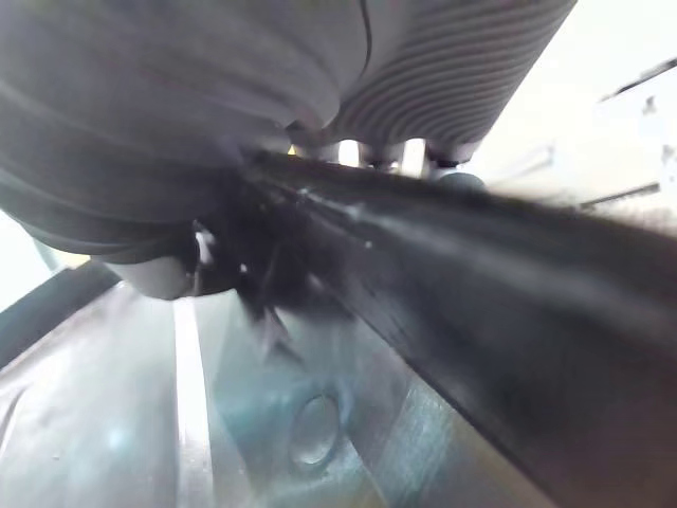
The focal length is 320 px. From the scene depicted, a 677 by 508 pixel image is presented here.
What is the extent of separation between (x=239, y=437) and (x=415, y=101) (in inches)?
3.24

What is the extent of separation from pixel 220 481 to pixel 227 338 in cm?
3.5

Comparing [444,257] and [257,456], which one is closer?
[444,257]

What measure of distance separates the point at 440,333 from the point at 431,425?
0.045 feet

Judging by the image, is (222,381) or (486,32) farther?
(222,381)

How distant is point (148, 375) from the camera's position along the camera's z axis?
0.10 metres

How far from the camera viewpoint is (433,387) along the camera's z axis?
4.7 cm

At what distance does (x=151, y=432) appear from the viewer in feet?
0.28

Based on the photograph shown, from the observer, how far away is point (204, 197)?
0.230 feet

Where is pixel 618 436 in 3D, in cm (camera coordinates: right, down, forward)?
(2.8, 1.6, 3.1)

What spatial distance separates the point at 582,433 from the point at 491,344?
1.2 centimetres

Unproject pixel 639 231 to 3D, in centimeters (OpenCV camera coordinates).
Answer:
(2.8, -0.3, 2.9)

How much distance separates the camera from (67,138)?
3.9 centimetres

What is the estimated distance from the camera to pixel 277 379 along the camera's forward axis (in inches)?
2.86

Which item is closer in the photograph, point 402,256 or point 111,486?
point 402,256

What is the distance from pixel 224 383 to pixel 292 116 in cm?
6.3

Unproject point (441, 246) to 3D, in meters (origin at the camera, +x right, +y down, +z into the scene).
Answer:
(0.014, -0.003, 0.040)

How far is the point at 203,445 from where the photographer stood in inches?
2.92

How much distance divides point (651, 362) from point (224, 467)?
0.240ft

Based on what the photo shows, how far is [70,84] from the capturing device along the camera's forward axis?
0.04m

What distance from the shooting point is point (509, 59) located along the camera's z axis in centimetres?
5.5
